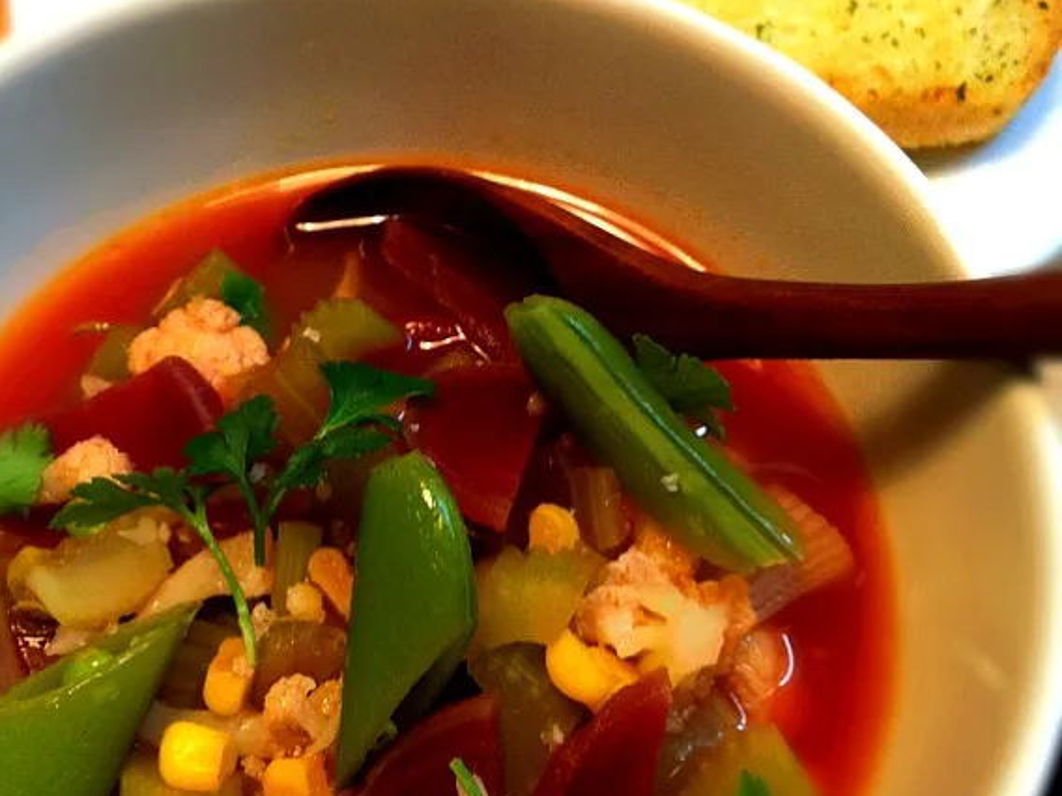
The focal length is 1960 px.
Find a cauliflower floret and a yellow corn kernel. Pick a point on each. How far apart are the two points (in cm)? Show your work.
Cauliflower floret: at (664, 615), depth: about 23.3 cm
Yellow corn kernel: at (586, 671), depth: about 22.8 cm
Gap across the image: about 1.1 cm
Depth gap = 23.3 - 22.8 = 0.5 cm
Total distance = sqrt(gap across the image^2 + depth gap^2) = sqrt(1.1^2 + 0.5^2) = 1.2 cm
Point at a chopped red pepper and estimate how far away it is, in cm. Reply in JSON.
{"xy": [143, 415], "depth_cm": 25.4}
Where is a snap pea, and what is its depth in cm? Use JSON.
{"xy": [402, 604], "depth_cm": 22.1}
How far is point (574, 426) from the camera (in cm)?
24.5
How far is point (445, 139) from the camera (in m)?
0.279
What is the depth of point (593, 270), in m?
0.252
